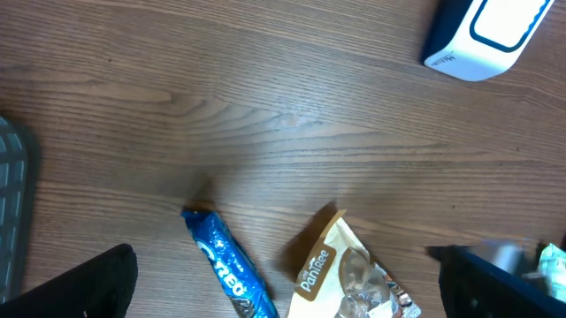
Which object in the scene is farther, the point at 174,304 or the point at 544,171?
the point at 544,171

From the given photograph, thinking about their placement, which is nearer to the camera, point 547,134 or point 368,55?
point 368,55

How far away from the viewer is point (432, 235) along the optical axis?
419mm

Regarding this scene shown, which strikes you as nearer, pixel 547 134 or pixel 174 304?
pixel 174 304

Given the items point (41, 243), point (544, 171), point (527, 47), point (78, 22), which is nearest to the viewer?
point (78, 22)

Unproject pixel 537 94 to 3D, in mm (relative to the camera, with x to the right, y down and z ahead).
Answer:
(373, -97, 420)

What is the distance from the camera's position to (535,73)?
416 mm

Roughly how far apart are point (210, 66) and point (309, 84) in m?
0.123

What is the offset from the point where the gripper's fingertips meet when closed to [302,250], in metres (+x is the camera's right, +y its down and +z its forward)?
(0.024, 0.088, 0.291)

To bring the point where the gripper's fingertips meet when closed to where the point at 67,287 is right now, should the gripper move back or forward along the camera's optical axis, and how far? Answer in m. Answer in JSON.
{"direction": "back", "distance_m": 0.029}

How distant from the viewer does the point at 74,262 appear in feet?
1.114

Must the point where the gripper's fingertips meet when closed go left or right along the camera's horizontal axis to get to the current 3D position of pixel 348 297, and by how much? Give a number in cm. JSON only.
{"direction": "right", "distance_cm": 8.2}

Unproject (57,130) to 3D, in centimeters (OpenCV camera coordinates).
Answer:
(-25.6, -3.4, 31.9)

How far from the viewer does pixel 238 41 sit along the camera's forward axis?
0.341 meters

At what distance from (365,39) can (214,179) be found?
0.262 metres

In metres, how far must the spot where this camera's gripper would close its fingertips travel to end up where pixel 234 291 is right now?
0.275

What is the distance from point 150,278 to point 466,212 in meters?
0.449

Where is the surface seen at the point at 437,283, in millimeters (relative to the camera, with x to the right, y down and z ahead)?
(47, 38, 88)

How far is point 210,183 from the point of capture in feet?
1.166

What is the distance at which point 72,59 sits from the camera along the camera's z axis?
31.4 cm

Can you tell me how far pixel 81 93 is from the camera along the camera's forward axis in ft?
1.047

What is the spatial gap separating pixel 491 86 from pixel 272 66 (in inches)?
12.37

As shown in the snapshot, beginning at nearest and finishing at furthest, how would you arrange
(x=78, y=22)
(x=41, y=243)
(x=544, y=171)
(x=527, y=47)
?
(x=78, y=22), (x=41, y=243), (x=527, y=47), (x=544, y=171)

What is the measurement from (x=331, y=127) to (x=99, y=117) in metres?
0.276

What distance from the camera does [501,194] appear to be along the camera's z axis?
0.431 metres

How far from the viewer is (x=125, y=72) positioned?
1.064 feet

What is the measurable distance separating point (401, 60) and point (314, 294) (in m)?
0.318
